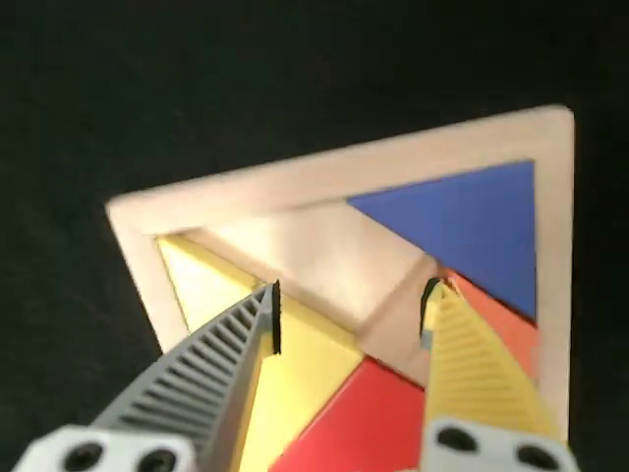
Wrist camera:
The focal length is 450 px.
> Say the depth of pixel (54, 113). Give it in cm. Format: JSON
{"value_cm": 11.1}
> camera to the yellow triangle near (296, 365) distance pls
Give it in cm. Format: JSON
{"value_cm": 13.7}
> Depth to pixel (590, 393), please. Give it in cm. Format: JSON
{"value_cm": 14.9}
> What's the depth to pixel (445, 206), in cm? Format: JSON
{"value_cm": 12.3}
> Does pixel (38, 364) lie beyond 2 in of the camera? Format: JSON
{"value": true}
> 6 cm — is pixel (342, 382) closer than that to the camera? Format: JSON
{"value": false}
